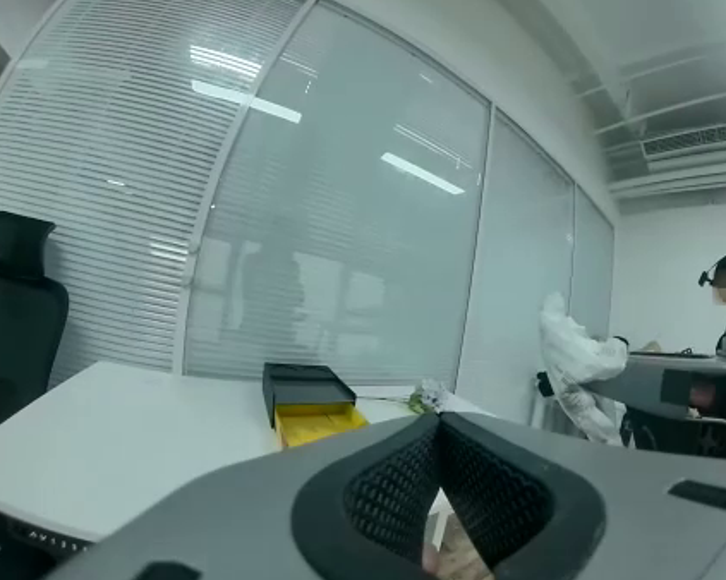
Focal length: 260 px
Question: What depth would a depth sensor at the camera report for the box near <308, 402>?
Answer: 0.589 metres

Question: distance camera the spot at <629, 146>
Answer: 1.638 metres

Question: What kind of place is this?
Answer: An office with glass partitions

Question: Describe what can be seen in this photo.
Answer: A wide-angle view shows a white table with an open black box that is yellow inside, and a small bunch of pale flowers lying near it. Behind the table is a wall of glass panels, some with horizontal blinds, and a black chair stands at the left. On the right there is white plastic-like material hanging by another work area, and the gripper's dark fingers are at the bottom.

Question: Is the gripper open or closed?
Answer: The gripper looks closed, with its two fingers meeting at the tips.

